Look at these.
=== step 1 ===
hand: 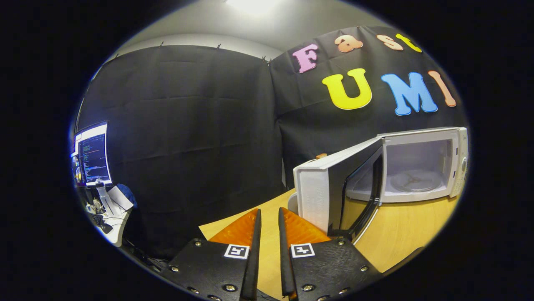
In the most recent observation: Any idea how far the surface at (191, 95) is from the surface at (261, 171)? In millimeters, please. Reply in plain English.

Between the surface at (191, 95) and the surface at (261, 171), the distance is 802 mm.

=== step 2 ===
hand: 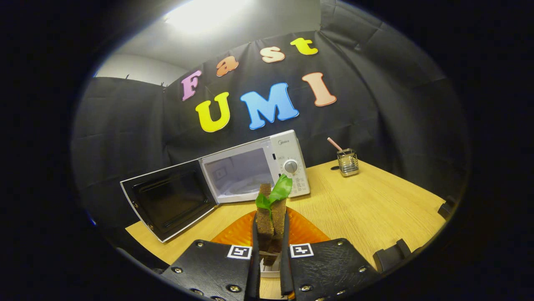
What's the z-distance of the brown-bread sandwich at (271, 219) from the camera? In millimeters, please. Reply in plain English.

The brown-bread sandwich at (271, 219) lies at roughly 108 mm from the camera.

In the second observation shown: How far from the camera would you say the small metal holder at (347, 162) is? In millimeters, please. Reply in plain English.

The camera sees the small metal holder at (347, 162) at a depth of 482 mm.

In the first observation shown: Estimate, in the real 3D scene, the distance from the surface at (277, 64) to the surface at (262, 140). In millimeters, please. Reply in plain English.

The distance from the surface at (277, 64) to the surface at (262, 140) is 885 mm.

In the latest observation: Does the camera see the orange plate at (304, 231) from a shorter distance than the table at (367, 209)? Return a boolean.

true

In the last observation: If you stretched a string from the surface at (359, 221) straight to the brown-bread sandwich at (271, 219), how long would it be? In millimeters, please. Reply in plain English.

A straight line from the surface at (359, 221) to the brown-bread sandwich at (271, 219) would be 229 mm long.

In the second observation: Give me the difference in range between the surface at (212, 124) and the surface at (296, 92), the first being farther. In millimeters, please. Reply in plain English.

The difference in camera distance, the surface at (212, 124) minus the surface at (296, 92), is 147 mm.

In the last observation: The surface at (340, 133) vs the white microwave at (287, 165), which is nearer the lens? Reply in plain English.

The surface at (340, 133) and the white microwave at (287, 165) differ in depth, and the closer of them is the white microwave at (287, 165).

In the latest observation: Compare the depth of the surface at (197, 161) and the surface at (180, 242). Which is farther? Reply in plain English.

Of the surface at (197, 161) and the surface at (180, 242), the one sitting further away is the surface at (197, 161).

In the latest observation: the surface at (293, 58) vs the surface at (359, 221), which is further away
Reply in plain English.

Between the surface at (293, 58) and the surface at (359, 221), the object deeper in the scene is the surface at (293, 58).

